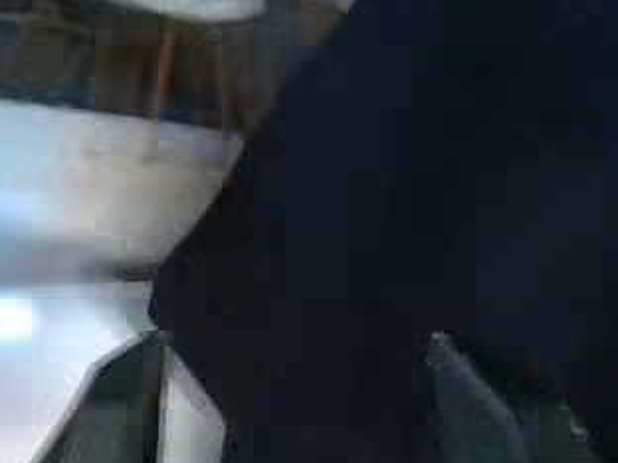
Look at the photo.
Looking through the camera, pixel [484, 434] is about 3 inches away.
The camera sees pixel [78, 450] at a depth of 3 inches.
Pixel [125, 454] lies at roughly 3 inches from the camera.
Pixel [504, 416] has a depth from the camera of 3 inches.
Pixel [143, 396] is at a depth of 3 inches.
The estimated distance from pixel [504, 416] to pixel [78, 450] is 2 inches.
